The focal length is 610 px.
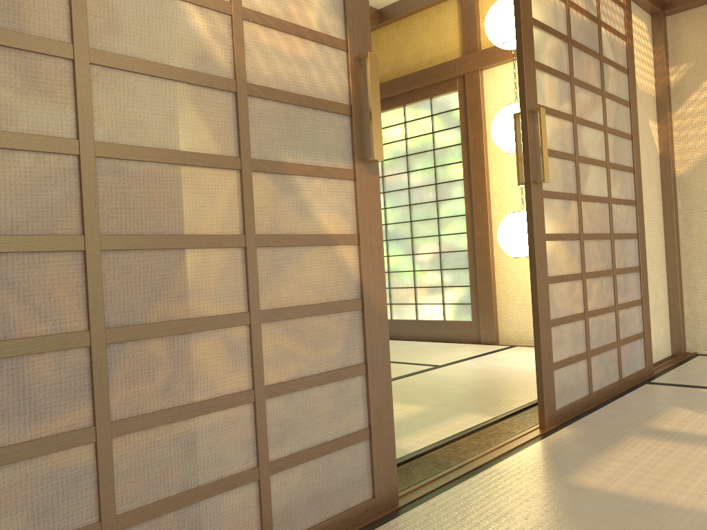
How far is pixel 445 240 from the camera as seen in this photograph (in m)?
5.31

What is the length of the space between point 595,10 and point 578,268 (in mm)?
1339

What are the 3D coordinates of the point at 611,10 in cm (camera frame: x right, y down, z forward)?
(136, -134, 322)

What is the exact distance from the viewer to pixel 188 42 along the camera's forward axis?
4.41 feet

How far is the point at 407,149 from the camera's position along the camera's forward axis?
18.2ft

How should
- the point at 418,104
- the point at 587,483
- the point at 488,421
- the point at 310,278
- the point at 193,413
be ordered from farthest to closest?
1. the point at 418,104
2. the point at 488,421
3. the point at 587,483
4. the point at 310,278
5. the point at 193,413

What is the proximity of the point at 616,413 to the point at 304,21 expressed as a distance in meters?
2.04

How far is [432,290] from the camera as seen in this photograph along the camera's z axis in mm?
5423

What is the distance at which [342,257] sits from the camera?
1666 millimetres

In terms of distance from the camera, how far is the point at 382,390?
5.72 feet

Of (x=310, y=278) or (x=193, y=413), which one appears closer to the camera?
(x=193, y=413)

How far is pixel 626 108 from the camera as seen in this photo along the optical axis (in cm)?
332

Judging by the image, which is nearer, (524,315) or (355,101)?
(355,101)

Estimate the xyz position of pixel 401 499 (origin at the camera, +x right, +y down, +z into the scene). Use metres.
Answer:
(0.14, 0.69, 1.81)

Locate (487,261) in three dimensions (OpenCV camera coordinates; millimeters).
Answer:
(1081, -31, 4953)

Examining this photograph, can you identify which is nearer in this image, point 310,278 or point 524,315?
point 310,278

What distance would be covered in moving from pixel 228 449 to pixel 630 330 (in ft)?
8.31

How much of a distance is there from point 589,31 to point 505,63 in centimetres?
188

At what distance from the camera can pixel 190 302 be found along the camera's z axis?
1.32 m

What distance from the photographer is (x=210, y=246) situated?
4.44 feet

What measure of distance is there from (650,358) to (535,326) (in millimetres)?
1312

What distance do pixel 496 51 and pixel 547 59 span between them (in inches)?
91.1

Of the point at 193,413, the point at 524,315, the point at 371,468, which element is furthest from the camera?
the point at 524,315
